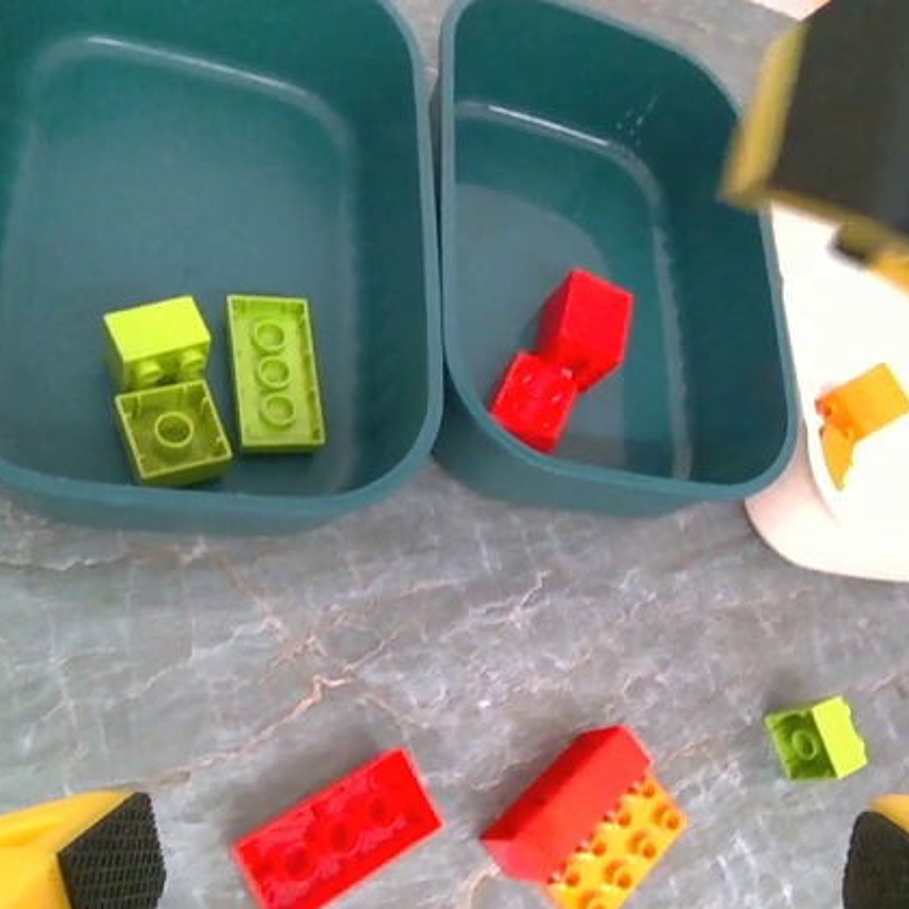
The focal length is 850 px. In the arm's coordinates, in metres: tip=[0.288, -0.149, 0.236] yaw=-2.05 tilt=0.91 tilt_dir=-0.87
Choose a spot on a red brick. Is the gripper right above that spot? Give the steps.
Red brick: at (335, 836)
Going straight down, the gripper lands at: (221, 842)
Error right in the image: about 0.034 m
Error up in the image: about 0.002 m
Image right, in the arm's axes = (cos(yaw), sin(yaw)) = (cos(-2.05), sin(-2.05)) = (-0.461, -0.887)
Image up, in the arm's axes = (-sin(yaw), cos(yaw)) = (0.887, -0.461)
Move = error right * image right + error up * image up = 0.034 * (-0.461, -0.887) + 0.002 * (0.887, -0.461) = (-0.014, -0.031) m
Goal = tip + move = (0.288, -0.149) + (-0.014, -0.031) = (0.274, -0.180) m
Distance to move = sqrt((-0.014)^2 + (-0.031)^2) = 0.034 m
Lined up (within 0.02 m)? 0.034 >= 0.02, so no
